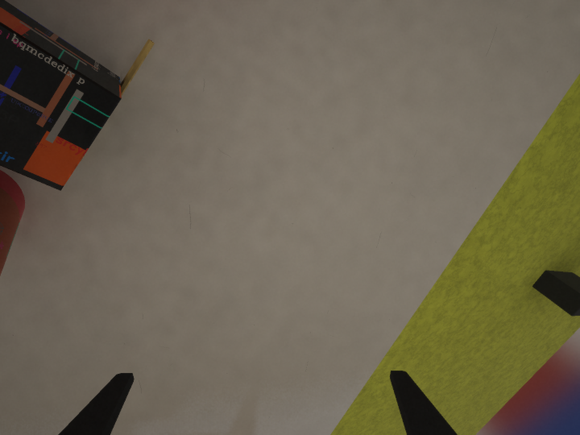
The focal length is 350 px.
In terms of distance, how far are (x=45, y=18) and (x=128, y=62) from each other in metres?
0.036

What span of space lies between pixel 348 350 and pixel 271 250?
0.679 ft

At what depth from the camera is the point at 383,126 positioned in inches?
10.28

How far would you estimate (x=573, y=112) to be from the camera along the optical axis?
1.572 metres

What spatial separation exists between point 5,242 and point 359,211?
235 millimetres

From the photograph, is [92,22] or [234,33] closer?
[92,22]

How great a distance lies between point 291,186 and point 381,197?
8.9 centimetres

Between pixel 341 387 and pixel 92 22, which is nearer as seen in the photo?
pixel 92 22

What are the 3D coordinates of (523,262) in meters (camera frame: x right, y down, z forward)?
(1.453, 0.278, 2.189)

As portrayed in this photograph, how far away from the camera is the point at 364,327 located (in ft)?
1.327

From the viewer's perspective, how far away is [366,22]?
8.41 inches

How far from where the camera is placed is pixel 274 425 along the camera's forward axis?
44.8 centimetres

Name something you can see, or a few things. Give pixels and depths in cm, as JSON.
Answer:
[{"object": "box", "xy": [48, 100], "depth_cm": 13.8}]

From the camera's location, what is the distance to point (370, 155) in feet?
0.890

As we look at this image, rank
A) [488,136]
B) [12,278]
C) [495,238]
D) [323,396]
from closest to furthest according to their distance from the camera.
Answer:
[12,278] → [488,136] → [323,396] → [495,238]

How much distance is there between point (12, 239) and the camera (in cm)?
16.9

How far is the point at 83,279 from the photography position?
232 mm

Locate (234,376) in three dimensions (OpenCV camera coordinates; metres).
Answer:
(-0.057, 0.161, 0.357)
